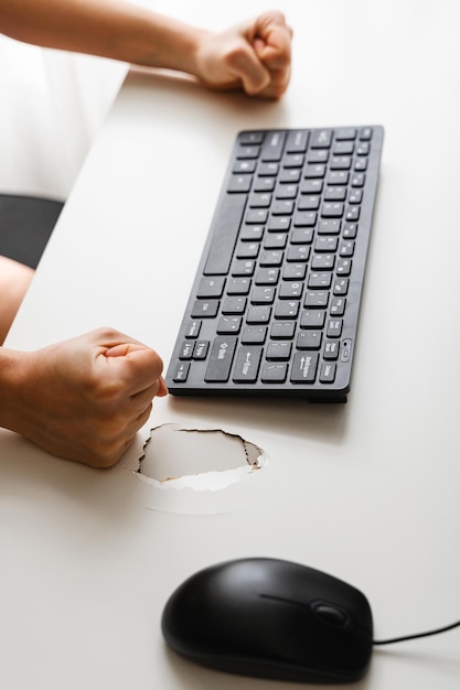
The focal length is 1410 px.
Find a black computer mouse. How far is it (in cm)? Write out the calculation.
Location: (270, 622)
Opposite edges: (164, 608), (372, 635)
Size in pixels = sqrt((372 - 164)^2 + (635 - 608)^2) = 210 px
True size: about 11.8 cm
Distance from the camera = focal length * true size / size in pixels = 1410 * 11.8 / 210 = 79.2 cm
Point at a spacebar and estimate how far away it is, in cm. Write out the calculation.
Location: (225, 234)
Opposite edges: (214, 275), (235, 194)
Size in pixels = sqrt((235 - 214)^2 + (275 - 194)^2) = 84 px
True size: about 6.2 cm
Distance from the camera = focal length * true size / size in pixels = 1410 * 6.2 / 84 = 104.1 cm
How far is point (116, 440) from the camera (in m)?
0.907
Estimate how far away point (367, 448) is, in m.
0.892
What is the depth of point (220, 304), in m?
0.986
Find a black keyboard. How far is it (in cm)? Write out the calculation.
Location: (281, 267)
Opposite edges: (239, 395), (328, 128)
Size in pixels = sqrt((328 - 239)^2 + (395 - 128)^2) = 281 px
True size: about 20.0 cm
Distance from the camera = focal length * true size / size in pixels = 1410 * 20.0 / 281 = 100.4 cm
